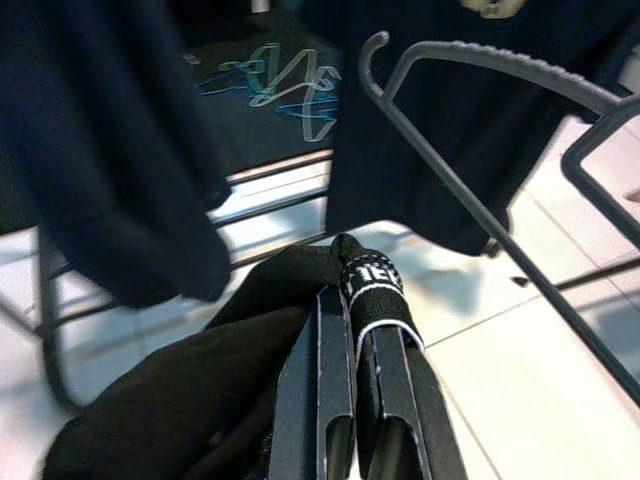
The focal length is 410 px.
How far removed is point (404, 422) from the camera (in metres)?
0.07

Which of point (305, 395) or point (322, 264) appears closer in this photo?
point (305, 395)

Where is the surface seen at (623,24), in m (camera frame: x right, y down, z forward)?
(0.347, -0.249, 0.472)

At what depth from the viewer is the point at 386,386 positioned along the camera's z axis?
0.07 metres

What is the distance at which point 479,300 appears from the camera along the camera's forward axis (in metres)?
1.00

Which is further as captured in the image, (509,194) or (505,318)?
(505,318)

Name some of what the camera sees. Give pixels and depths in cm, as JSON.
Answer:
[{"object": "black garment", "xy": [180, 400], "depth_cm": 11.0}]

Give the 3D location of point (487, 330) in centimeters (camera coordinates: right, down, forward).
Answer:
(38.7, 21.5, 96.0)

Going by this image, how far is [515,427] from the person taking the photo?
2.782ft

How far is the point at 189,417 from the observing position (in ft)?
0.35

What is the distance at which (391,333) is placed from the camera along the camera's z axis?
80 mm

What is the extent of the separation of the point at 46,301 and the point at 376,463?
0.89 m

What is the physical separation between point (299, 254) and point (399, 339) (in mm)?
48

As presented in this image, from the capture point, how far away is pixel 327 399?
6.7 centimetres

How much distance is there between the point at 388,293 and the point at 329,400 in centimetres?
3.1

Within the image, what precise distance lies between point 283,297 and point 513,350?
966mm

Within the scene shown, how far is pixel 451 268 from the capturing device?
3.432 feet
